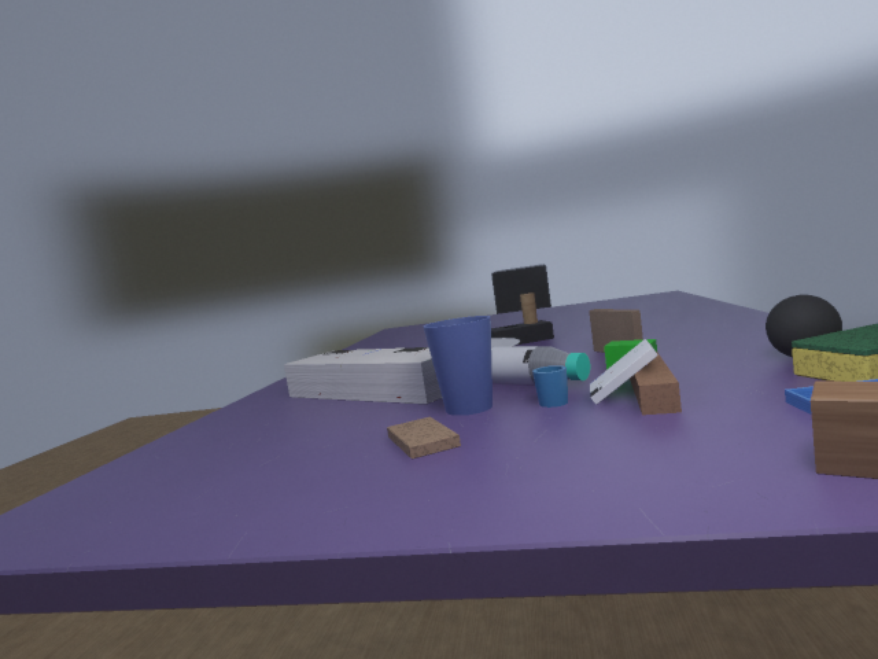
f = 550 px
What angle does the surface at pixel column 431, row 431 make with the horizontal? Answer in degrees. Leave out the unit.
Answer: 0
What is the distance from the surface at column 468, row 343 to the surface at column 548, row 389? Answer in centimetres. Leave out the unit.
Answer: 8.8
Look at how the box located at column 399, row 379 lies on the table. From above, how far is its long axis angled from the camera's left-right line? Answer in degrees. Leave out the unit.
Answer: 39
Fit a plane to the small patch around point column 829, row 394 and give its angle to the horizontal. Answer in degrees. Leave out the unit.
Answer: 2
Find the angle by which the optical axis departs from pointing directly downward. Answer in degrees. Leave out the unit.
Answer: 84
